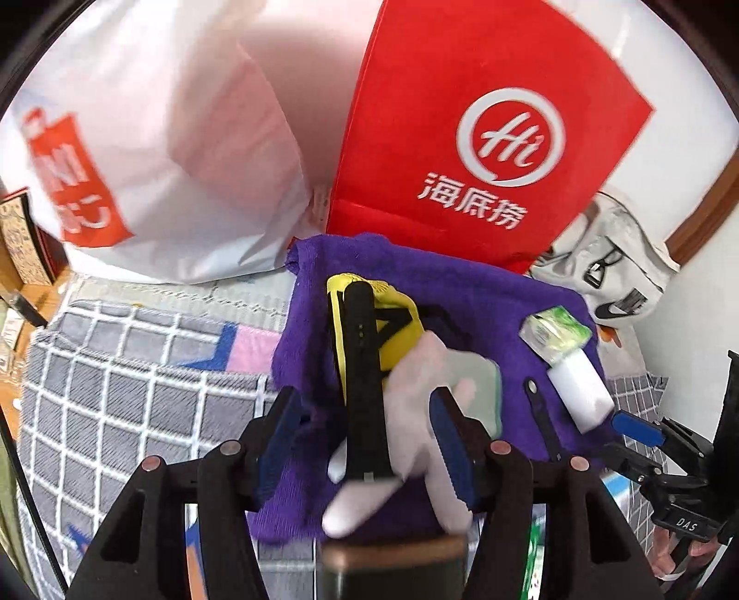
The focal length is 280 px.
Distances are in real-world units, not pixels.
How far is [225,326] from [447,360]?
15.9 centimetres

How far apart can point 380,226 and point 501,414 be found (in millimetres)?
193

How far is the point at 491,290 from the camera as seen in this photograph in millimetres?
260

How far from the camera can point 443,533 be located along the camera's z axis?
0.116m

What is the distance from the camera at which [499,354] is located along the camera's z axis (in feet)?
0.799

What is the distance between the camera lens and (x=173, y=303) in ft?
0.605

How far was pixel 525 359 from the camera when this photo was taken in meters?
0.250

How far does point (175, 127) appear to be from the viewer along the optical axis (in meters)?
0.073

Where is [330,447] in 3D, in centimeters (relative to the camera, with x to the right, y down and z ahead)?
(-2.0, 7.1, 14.8)

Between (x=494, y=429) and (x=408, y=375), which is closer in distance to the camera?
(x=408, y=375)

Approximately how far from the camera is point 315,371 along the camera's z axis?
0.163m

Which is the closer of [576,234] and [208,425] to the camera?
[208,425]

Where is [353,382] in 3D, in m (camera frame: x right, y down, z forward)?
(-0.007, 0.035, 0.159)

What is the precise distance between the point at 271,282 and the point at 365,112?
0.149 meters

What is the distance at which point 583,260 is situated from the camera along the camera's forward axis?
261 mm

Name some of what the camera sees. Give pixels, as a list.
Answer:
- grey blanket (116, 393)

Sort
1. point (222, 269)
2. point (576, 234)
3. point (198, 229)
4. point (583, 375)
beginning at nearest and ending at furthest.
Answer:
point (198, 229) < point (222, 269) < point (583, 375) < point (576, 234)

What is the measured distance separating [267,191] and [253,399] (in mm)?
137
